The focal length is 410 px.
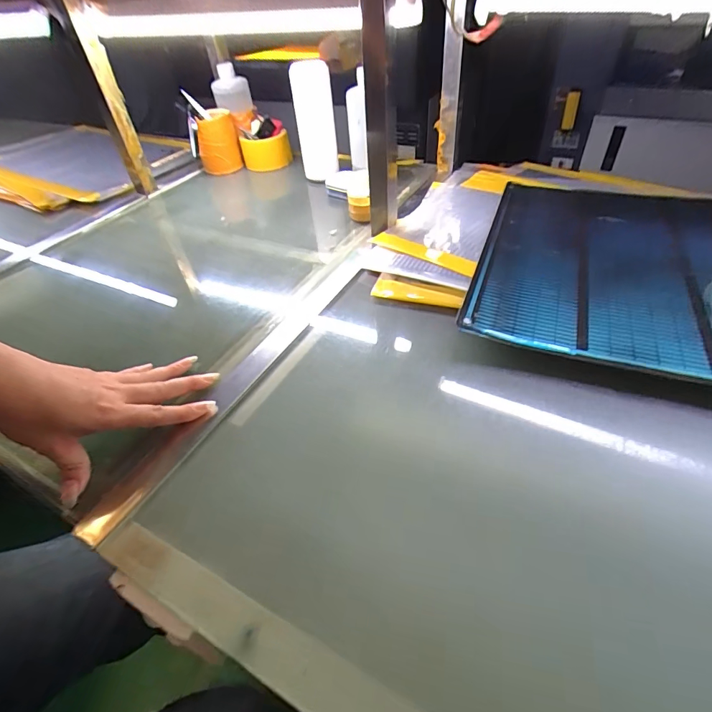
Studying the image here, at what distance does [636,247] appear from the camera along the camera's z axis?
1.765 feet

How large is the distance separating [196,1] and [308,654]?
627 mm

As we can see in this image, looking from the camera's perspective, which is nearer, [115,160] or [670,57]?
[115,160]

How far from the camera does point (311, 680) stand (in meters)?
0.243

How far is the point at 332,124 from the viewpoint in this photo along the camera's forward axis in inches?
26.42

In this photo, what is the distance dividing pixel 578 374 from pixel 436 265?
208 millimetres

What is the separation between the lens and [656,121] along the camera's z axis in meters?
1.344

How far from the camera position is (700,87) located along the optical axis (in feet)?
3.956

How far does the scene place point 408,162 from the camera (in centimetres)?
77.4

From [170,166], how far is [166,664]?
0.790 metres

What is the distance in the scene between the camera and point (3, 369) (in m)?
0.301

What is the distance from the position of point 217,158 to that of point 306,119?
200 millimetres

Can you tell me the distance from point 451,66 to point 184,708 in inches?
34.03

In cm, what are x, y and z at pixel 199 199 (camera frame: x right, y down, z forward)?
(-28.6, -28.6, 75.4)

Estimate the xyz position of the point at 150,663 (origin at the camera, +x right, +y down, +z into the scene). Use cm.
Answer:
(-21.3, 31.8, 42.6)

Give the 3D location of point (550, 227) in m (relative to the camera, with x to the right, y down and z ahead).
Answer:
(0.262, -0.174, 0.556)

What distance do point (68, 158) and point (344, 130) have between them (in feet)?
2.407

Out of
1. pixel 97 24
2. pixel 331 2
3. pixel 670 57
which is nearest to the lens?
pixel 331 2

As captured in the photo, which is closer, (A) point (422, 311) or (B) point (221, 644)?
(B) point (221, 644)

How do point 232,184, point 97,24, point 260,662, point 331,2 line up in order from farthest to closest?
1. point 232,184
2. point 97,24
3. point 331,2
4. point 260,662

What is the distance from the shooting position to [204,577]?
0.289 metres

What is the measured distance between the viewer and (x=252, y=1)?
0.429m

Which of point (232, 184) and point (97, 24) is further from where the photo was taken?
point (232, 184)
